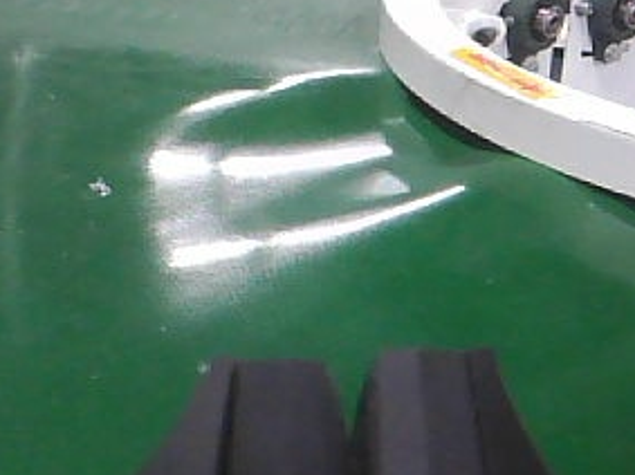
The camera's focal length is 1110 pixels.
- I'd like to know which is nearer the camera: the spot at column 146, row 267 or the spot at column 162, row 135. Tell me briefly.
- Going with the spot at column 146, row 267.
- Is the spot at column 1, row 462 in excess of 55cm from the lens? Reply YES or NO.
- NO.
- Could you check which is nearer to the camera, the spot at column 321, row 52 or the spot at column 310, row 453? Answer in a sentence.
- It's the spot at column 310, row 453.
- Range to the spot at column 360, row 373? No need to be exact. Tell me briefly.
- 42cm from the camera.
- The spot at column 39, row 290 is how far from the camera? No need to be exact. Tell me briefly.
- Estimated at 45cm.
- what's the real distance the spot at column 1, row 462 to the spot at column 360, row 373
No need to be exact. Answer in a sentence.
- I'd say 13cm.
